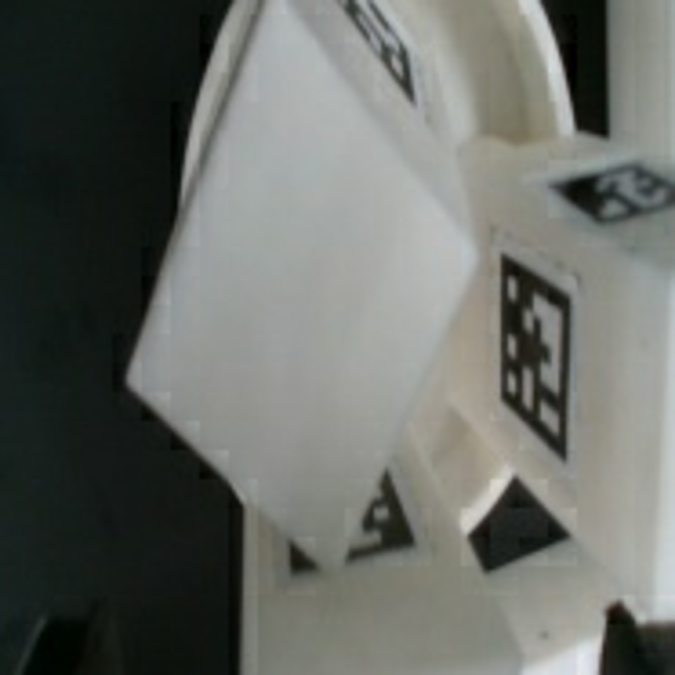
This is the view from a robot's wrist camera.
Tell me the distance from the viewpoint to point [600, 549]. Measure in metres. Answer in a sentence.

Along the camera's viewing axis, point [600, 549] is 0.108 metres out.

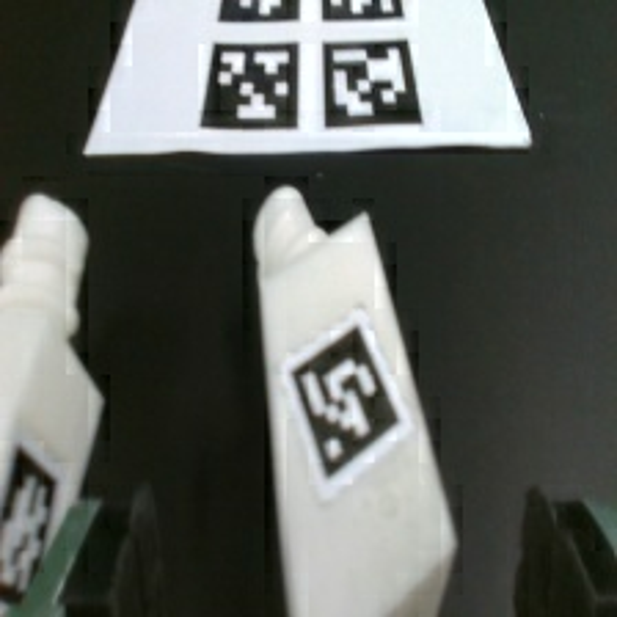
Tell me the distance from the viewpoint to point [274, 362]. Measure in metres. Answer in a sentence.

Along the camera's viewing axis, point [274, 362] is 0.110 metres out.

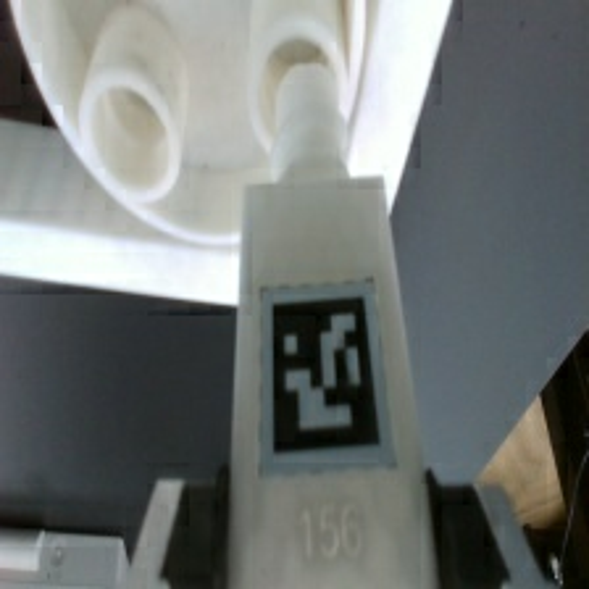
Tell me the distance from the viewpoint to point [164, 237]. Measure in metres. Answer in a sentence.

Along the camera's viewing axis, point [164, 237] is 0.166 metres out.

